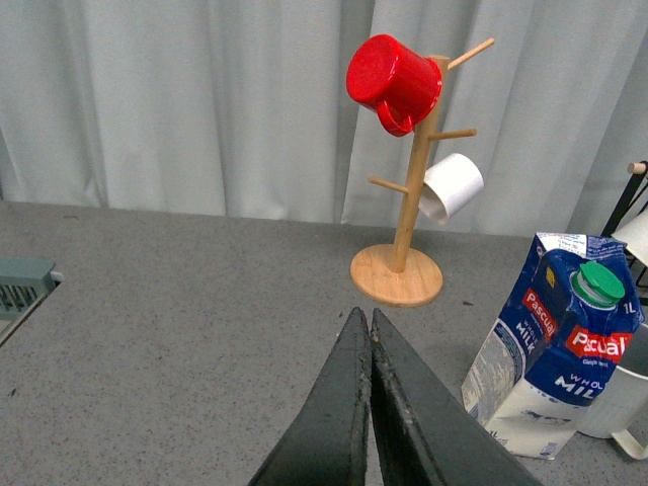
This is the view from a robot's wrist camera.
What's the distance from my viewpoint to the spot at (373, 67)? Tell me briefly.

376 mm or so.

How far would I have to move to get from the spot at (600, 352) to the spot at (373, 67) in a straight line? Tell me briefly.

Roughly 298 mm.

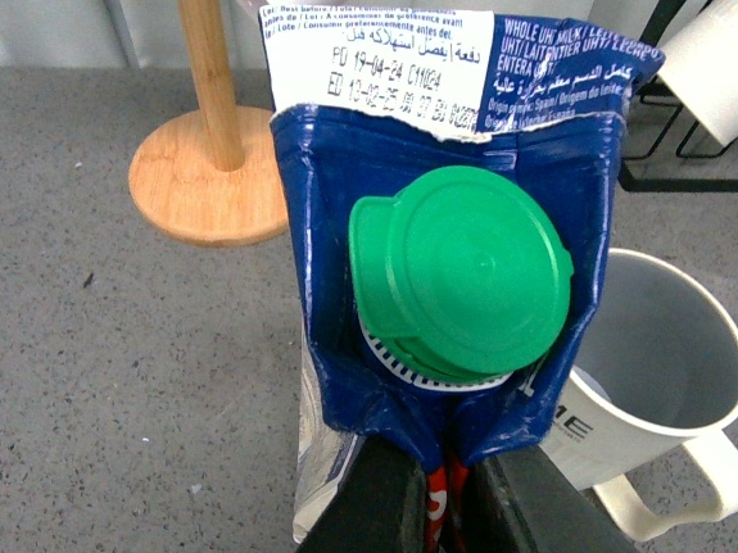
What's the distance from my viewpoint to the spot at (225, 480)? Tell me briefly.

237 mm or so.

How far would I have to move to get from the spot at (425, 502) to the spot at (311, 258) in a straight line? Tell me briefly.

Roughly 39 mm.

